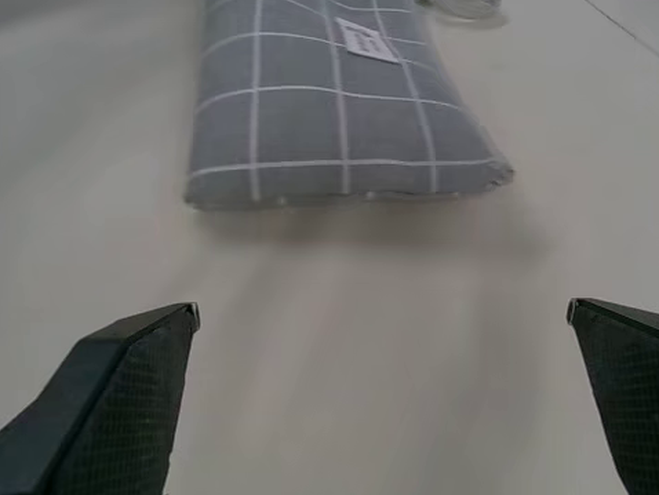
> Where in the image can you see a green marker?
Not visible
